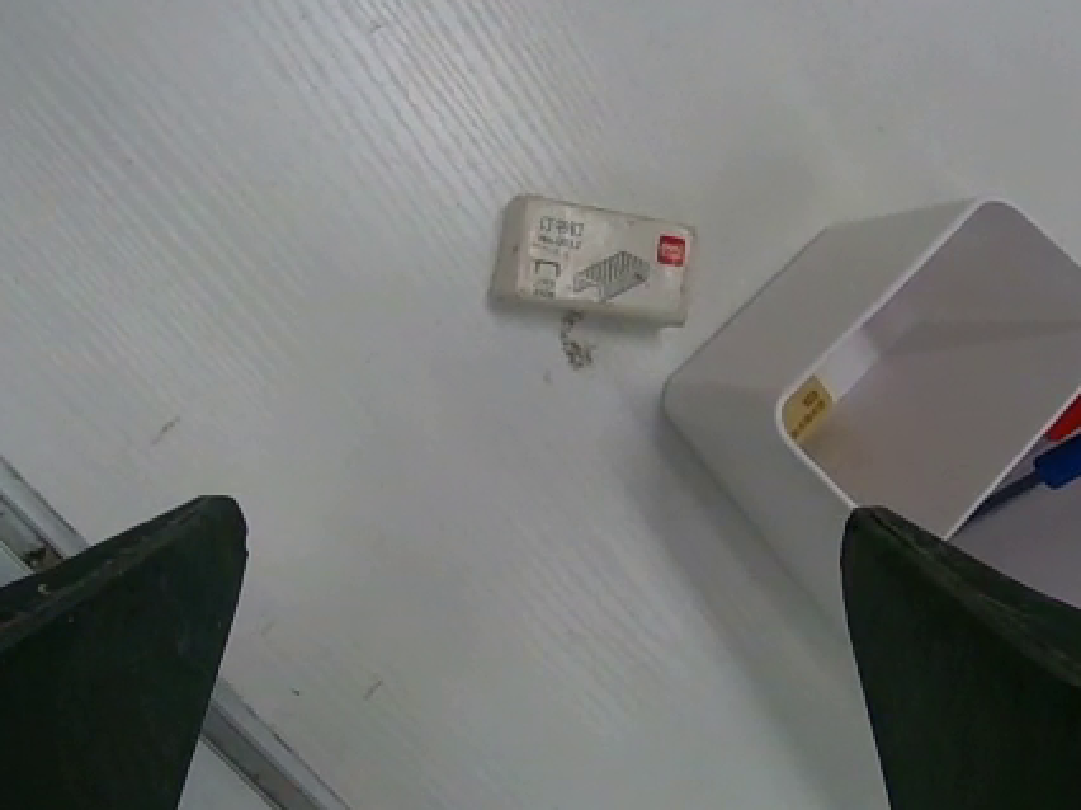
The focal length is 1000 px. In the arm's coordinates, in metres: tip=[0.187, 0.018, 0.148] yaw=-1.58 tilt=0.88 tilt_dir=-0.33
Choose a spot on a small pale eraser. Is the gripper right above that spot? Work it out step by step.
Small pale eraser: at (569, 255)
Where the gripper would land: (378, 436)
Gap right in the image ≈ 0.051 m
Gap up in the image ≈ 0.051 m
Image right, in the arm's axes = (cos(yaw), sin(yaw)) = (cos(-1.58), sin(-1.58)) = (-0.009, -1.000)
Image up, in the arm's axes = (-sin(yaw), cos(yaw)) = (1.000, -0.009)
Move = gap right × image right + gap up × image up = 0.051 × (-0.009, -1.000) + 0.051 × (1.000, -0.009) = (0.051, -0.051) m
Goal = tip + move = (0.187, 0.018) + (0.051, -0.051) = (0.238, -0.033) m
Distance to move = √(0.051² + (-0.051)²) = 0.072 m
Lined up (within 0.02 m)? 0.072 ≥ 0.02, so no
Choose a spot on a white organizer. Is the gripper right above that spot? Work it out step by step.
White organizer: at (947, 323)
Where the gripper would land: (378, 436)
Gap right in the image ≈ 0.174 m
Gap up in the image ≈ 0.035 m
Image right, in the arm's axes = (cos(yaw), sin(yaw)) = (cos(-1.58), sin(-1.58)) = (-0.009, -1.000)
Image up, in the arm's axes = (-sin(yaw), cos(yaw)) = (1.000, -0.009)
Move = gap right × image right + gap up × image up = 0.174 × (-0.009, -1.000) + 0.035 × (1.000, -0.009) = (0.033, -0.174) m
Goal = tip + move = (0.187, 0.018) + (0.033, -0.174) = (0.220, -0.156) m
Distance to move = √(0.033² + (-0.174)²) = 0.177 m
Lined up (within 0.02 m)? 0.177 ≥ 0.02, so no
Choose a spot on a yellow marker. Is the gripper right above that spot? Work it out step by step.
Yellow marker: at (818, 405)
Where the gripper would land: (378, 436)
Gap right in the image ≈ 0.134 m
Gap up in the image ≈ 0.008 m
Image right, in the arm's axes = (cos(yaw), sin(yaw)) = (cos(-1.58), sin(-1.58)) = (-0.009, -1.000)
Image up, in the arm's axes = (-sin(yaw), cos(yaw)) = (1.000, -0.009)
Move = gap right × image right + gap up × image up = 0.134 × (-0.009, -1.000) + 0.008 × (1.000, -0.009) = (0.007, -0.134) m
Goal = tip + move = (0.187, 0.018) + (0.007, -0.134) = (0.194, -0.116) m
Distance to move = √(0.007² + (-0.134)²) = 0.134 m
Lined up (within 0.02 m)? 0.134 ≥ 0.02, so no
